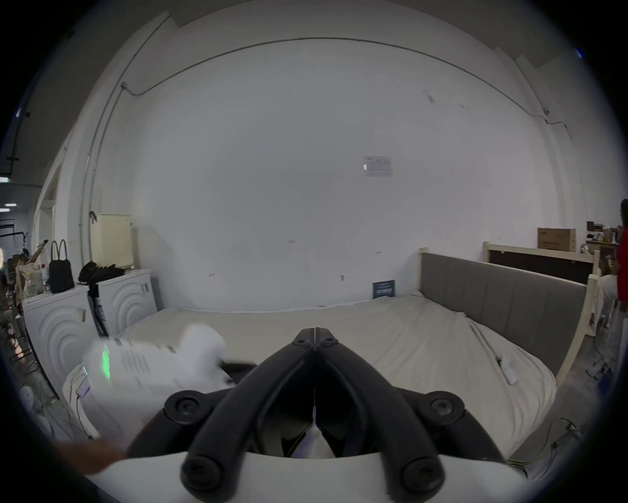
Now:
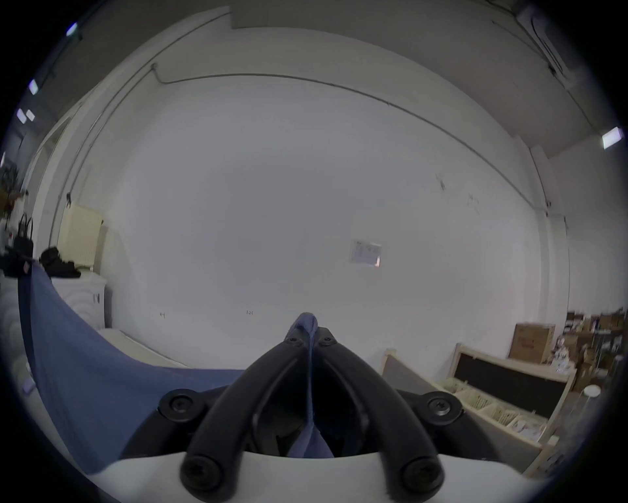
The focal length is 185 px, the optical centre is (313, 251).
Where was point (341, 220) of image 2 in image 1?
[348, 143]
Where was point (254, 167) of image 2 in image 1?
[259, 122]
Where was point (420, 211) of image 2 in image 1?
[416, 123]
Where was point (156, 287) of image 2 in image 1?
[200, 250]
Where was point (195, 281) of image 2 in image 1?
[235, 230]
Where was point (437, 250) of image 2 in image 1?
[442, 154]
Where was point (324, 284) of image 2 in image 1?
[349, 198]
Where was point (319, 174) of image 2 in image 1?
[317, 111]
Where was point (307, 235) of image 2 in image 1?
[323, 161]
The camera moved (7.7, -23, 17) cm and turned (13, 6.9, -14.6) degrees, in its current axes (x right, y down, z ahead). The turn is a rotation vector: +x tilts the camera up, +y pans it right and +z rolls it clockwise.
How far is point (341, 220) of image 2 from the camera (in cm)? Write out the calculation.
Match in image 1: (348, 143)
Lens distortion: too large to triangulate
Estimated depth ≈ 120.6 cm
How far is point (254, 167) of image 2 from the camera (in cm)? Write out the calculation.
Match in image 1: (259, 122)
Lens distortion: too large to triangulate
Estimated depth ≈ 119.1 cm
